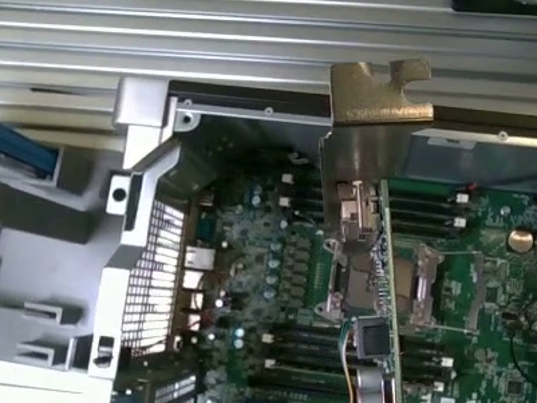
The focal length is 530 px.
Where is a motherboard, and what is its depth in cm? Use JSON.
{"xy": [276, 295], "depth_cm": 45.3}
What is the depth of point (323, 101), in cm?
30.9
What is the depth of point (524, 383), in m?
0.433
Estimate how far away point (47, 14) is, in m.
0.510
